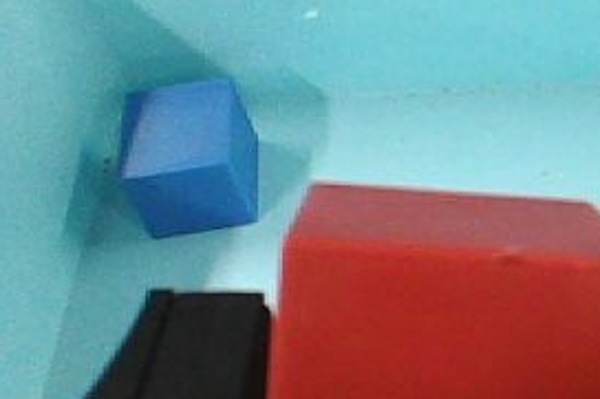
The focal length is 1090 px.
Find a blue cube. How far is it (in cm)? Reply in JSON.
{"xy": [186, 133], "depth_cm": 32.9}
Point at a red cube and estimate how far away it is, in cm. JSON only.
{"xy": [466, 336], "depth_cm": 9.5}
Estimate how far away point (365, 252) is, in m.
0.094
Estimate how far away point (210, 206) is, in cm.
33.7
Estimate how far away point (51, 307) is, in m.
0.329
